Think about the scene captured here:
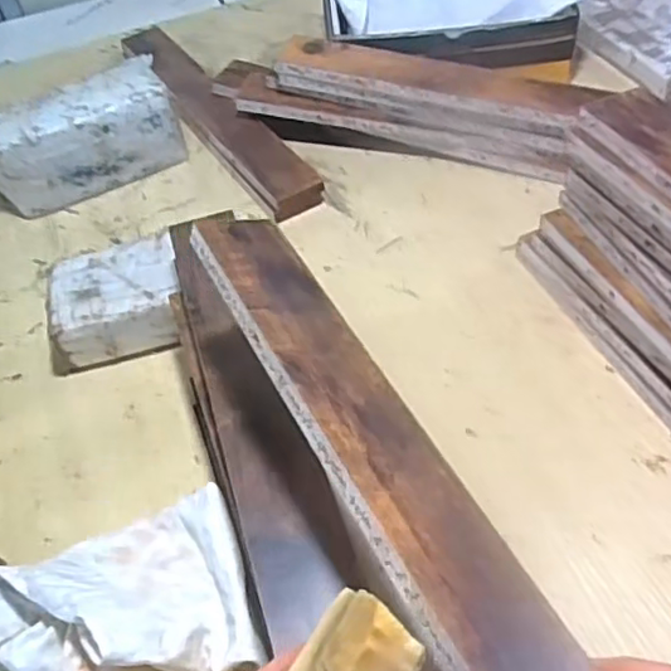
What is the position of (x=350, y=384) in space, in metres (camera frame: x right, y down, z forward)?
(0.009, 0.028, 0.431)

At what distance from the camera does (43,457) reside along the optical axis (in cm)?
65.7

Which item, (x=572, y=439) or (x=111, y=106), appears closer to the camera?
(x=572, y=439)

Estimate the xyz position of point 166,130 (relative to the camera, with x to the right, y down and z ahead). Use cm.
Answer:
(-19.8, -24.1, 88.8)

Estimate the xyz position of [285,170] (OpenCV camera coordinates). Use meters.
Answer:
(-0.056, -0.184, 0.845)

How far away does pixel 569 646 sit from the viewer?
1.110ft

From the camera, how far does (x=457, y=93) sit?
82.6 cm

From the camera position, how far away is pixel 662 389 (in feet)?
2.021

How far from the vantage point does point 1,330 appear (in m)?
0.767

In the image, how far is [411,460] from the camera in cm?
40.0

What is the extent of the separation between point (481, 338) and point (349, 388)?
0.297 m

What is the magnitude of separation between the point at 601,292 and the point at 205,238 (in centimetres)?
34.9

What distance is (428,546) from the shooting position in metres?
0.360

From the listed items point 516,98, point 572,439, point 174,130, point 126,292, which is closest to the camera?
point 572,439

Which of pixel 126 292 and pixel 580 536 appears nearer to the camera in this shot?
pixel 580 536

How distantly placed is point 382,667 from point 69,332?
480 millimetres

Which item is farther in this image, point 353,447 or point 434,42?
point 434,42

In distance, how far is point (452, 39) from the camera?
900 mm

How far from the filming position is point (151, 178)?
2.995 feet

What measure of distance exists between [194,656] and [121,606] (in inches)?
2.38

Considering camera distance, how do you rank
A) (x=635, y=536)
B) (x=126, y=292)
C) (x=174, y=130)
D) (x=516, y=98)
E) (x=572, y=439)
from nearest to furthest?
(x=635, y=536), (x=572, y=439), (x=126, y=292), (x=516, y=98), (x=174, y=130)

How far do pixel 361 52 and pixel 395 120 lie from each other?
0.098 m

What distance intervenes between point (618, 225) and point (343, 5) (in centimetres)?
53.0
